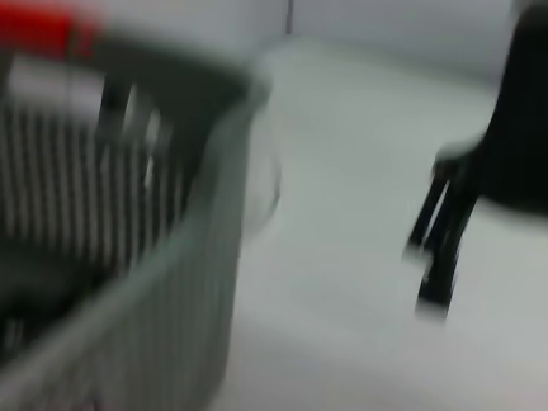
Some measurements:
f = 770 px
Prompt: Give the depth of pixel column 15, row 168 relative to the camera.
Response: ~0.480 meters

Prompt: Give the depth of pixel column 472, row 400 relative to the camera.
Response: ~0.449 meters

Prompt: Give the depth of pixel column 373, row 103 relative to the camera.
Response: ~0.783 meters

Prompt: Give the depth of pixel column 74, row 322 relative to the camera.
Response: ~0.262 meters

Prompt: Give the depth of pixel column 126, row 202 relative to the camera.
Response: ~0.459 meters

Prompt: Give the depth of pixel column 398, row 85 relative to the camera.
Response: ~0.825 meters

